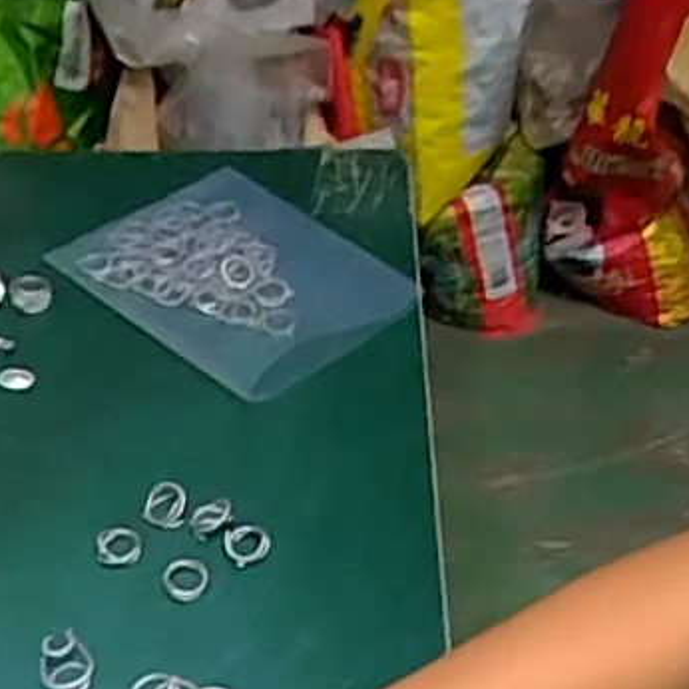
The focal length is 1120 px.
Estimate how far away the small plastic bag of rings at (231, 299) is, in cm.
69.1
